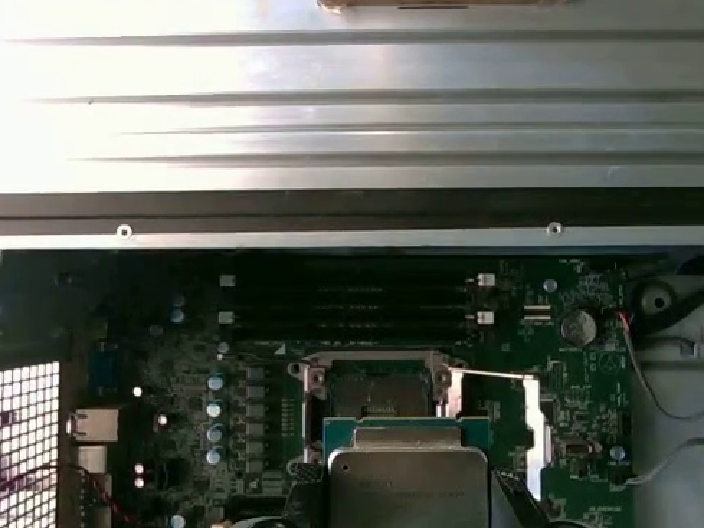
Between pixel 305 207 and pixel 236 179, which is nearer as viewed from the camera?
pixel 305 207

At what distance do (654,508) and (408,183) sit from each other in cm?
24.2

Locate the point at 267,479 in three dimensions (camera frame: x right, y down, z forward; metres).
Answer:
(-0.048, 0.122, 0.323)

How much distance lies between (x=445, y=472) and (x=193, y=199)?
0.113 meters

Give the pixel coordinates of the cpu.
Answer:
[406, 517]

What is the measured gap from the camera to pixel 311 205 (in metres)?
0.182

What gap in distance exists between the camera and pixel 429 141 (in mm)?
355

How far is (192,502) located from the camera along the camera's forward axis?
1.067ft

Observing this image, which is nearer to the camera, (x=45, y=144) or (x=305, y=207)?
(x=305, y=207)

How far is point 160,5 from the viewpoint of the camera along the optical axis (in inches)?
14.64

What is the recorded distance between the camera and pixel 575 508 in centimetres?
31.3

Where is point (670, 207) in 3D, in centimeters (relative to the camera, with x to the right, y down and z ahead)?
(10.0, -1.8, 17.5)

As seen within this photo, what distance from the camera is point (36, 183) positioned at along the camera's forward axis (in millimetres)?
369

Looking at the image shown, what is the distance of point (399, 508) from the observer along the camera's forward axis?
143 mm

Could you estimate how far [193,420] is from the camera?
1.079 feet

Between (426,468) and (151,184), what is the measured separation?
0.283 m

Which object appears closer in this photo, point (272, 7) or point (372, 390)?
point (372, 390)

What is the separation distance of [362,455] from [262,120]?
266mm
